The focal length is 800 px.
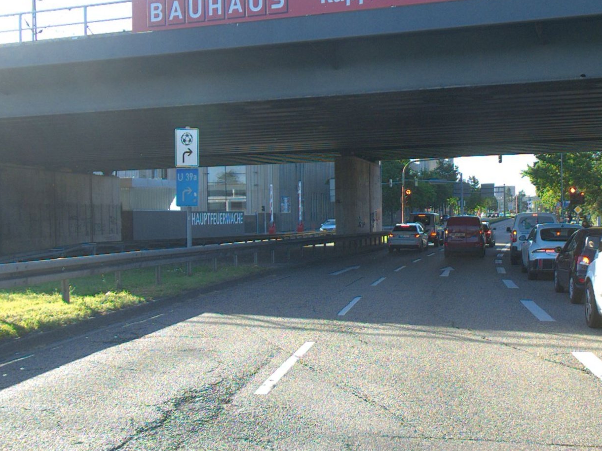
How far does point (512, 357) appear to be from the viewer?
8.45 m

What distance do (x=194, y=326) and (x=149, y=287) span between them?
4.07 meters

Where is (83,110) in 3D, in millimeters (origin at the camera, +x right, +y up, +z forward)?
(-7206, 3638, 27334)

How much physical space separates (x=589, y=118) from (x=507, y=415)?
26610 millimetres

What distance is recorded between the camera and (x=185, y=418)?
19.8 ft

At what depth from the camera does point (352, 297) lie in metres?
14.7

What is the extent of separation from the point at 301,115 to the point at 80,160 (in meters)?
25.9

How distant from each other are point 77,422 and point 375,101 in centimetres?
2122

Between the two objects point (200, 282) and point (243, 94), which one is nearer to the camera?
point (200, 282)

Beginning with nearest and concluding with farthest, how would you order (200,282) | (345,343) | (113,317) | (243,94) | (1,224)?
(345,343), (113,317), (200,282), (243,94), (1,224)

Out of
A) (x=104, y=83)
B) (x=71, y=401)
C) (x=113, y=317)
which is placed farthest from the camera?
(x=104, y=83)

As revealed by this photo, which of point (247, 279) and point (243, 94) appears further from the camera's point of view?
point (243, 94)

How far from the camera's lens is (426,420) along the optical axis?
5865 millimetres

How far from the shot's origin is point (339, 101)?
2563 cm

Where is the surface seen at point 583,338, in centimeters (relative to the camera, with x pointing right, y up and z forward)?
(353, -135, 970)

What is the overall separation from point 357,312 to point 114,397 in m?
6.21

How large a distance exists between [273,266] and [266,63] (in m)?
6.21

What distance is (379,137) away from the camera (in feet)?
125

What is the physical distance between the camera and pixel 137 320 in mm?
11677

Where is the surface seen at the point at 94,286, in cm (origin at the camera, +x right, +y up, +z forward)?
(-386, -109, 1540)

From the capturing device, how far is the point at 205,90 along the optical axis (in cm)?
2562

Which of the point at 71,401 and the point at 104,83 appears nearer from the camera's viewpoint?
the point at 71,401

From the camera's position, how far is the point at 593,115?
96.6 feet
